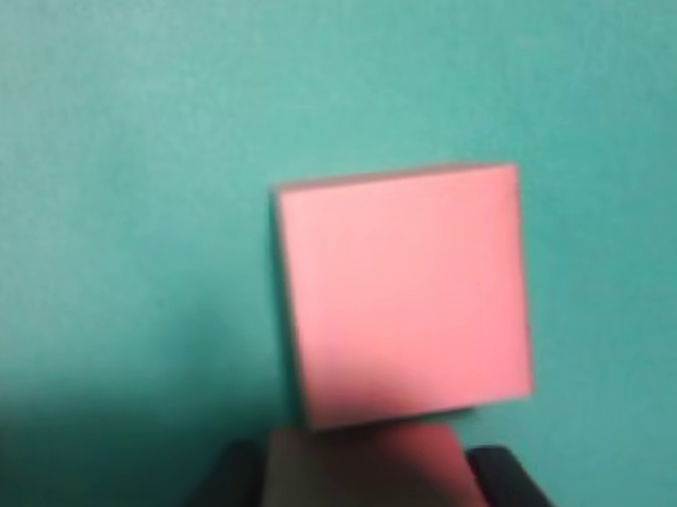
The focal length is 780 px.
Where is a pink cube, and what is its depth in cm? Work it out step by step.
Pixel: (406, 261)
Endpoints: (395, 173), (425, 413)
Span in pixels = √((425 - 395)² + (413 - 173)²) = 242 px
Real span ≈ 3.0 cm
Depth = focal length · real span / span in pixels = 780 · 3.0 / 242 = 9.7 cm
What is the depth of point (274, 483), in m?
0.101
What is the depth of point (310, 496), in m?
0.097
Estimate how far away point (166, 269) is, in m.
0.117
